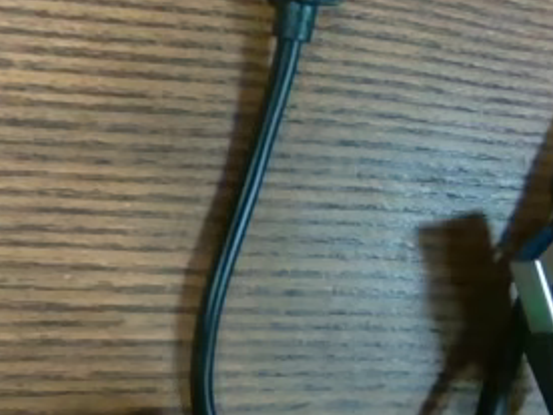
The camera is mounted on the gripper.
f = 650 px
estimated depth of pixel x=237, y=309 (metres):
0.099
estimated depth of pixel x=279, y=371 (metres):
0.104
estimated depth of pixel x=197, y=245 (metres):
0.095
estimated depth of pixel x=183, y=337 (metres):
0.096
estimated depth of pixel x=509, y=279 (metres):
0.121
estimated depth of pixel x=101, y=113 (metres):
0.087
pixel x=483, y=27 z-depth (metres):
0.111
